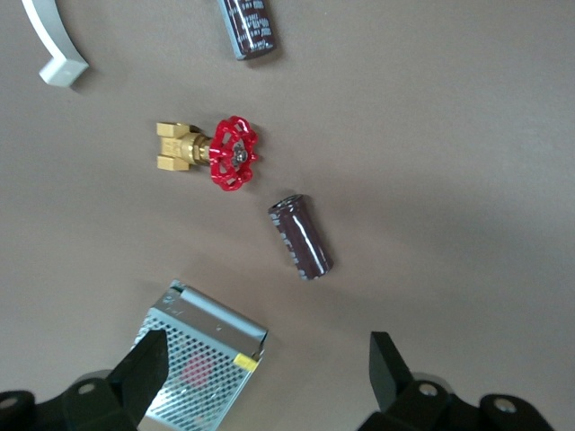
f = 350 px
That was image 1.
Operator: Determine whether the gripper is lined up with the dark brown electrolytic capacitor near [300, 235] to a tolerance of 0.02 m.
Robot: no
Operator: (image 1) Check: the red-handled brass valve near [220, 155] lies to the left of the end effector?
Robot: yes
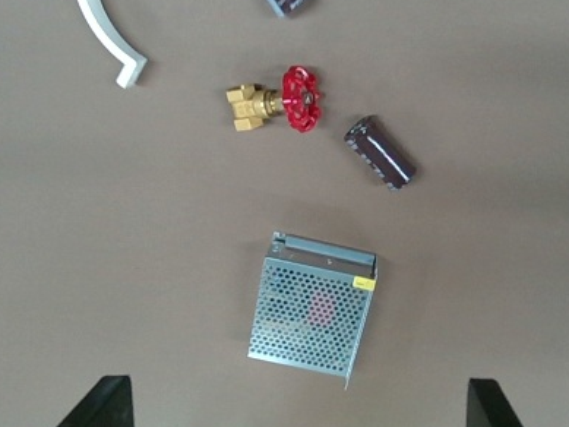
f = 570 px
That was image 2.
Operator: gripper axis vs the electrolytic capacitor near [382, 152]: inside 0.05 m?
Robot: no
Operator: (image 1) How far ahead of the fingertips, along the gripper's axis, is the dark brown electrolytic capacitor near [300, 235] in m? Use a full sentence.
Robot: Counting only the direction the gripper points, the dark brown electrolytic capacitor near [300, 235] is ahead of the jaw tips by 0.104 m.
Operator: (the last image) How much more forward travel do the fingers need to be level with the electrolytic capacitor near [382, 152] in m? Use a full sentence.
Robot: Along the gripper's pointing direction, the electrolytic capacitor near [382, 152] lies ahead of the fingertips by 0.311 m.
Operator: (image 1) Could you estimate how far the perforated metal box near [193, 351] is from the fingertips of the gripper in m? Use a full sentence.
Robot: From the fingertips, the distance to the perforated metal box near [193, 351] comes to 0.151 m.
